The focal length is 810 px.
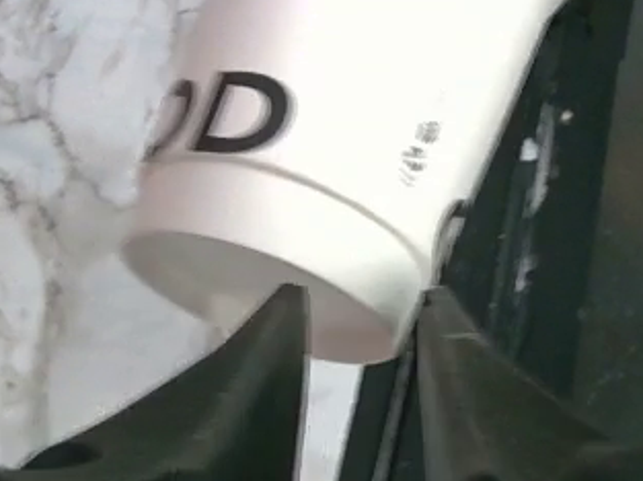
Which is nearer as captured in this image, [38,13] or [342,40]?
[342,40]

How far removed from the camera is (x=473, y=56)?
163 mm

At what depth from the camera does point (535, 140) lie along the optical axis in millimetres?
542

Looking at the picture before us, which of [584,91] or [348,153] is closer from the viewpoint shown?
[348,153]

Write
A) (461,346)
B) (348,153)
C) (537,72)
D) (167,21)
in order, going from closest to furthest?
(461,346), (348,153), (167,21), (537,72)

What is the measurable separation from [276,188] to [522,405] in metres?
0.072

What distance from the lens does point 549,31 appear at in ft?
1.833

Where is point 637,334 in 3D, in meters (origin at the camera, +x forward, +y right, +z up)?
(0.568, 0.230, -0.068)

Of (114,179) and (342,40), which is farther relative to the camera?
(114,179)

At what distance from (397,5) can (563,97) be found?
17.09 inches

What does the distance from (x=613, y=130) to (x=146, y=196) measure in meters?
0.492

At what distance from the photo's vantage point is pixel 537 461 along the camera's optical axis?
0.234 ft

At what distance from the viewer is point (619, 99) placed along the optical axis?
58.6cm

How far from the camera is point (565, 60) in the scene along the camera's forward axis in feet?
1.849

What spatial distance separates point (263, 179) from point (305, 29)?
0.031m

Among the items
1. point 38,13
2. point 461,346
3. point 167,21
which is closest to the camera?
point 461,346

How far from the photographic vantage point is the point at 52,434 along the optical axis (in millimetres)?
378

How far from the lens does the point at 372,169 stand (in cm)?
15.0

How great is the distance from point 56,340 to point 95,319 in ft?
0.064

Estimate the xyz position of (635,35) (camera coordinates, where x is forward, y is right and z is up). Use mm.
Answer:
(604, 246, 160)

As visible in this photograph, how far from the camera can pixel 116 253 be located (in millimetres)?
400

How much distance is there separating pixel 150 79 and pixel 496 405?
14.18 inches

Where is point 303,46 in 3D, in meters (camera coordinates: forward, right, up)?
(0.155, -0.003, 0.038)
